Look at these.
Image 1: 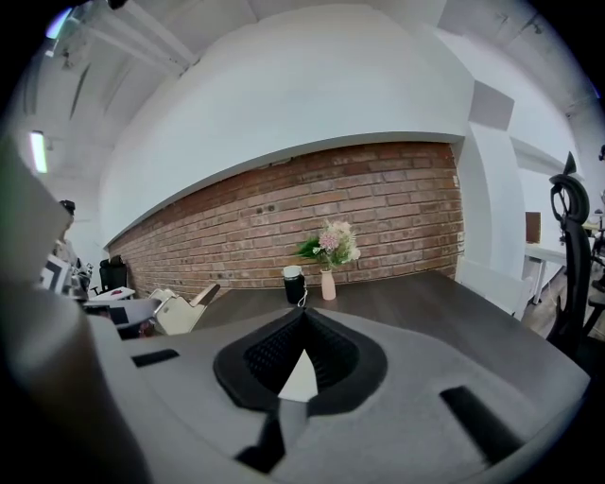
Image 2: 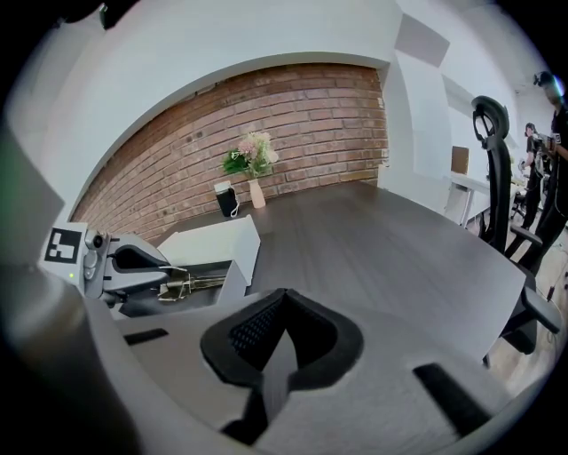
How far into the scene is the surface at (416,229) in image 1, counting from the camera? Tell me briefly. 60.8 cm from the camera.
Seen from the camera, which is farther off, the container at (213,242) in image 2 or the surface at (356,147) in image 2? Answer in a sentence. The surface at (356,147) in image 2 sits farther back.
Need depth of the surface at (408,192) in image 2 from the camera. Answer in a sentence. Its depth is about 41.2 cm.
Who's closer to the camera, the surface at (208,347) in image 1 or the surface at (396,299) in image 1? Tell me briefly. The surface at (208,347) in image 1.
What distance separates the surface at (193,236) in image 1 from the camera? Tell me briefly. Close to 87.6 cm.
